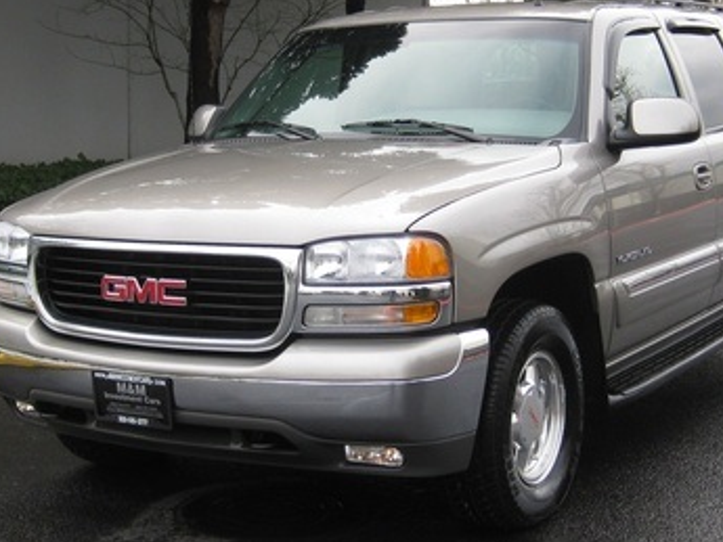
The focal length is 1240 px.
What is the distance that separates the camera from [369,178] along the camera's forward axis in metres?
4.30

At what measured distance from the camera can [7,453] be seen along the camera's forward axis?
5.66m

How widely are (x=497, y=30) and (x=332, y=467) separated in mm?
2412

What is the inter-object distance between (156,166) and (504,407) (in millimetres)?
1763

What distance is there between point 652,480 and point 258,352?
210 centimetres

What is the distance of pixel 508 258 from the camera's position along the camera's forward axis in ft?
13.8

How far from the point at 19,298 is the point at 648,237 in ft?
8.44

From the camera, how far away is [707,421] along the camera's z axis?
6.18m

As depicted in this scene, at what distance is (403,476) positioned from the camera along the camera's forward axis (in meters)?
3.98

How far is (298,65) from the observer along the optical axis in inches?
237

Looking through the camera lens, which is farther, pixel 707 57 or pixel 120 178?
pixel 707 57

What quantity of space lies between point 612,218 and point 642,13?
1.42 metres

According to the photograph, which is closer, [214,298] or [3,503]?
[214,298]

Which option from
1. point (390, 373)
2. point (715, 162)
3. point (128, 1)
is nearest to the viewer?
point (390, 373)

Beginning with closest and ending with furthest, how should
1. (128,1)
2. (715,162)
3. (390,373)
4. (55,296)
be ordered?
1. (390,373)
2. (55,296)
3. (715,162)
4. (128,1)

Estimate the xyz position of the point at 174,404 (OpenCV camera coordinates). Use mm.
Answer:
(-603, 433, 4018)

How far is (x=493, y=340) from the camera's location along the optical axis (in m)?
4.25

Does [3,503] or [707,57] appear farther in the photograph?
[707,57]

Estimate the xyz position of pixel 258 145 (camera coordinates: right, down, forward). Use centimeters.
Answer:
(-44, -54, 530)

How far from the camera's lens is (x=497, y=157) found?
4.60 metres

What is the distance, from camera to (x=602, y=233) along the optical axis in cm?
483

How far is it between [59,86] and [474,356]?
13.6 metres

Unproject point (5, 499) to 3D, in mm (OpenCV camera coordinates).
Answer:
(-1438, 922, 5031)
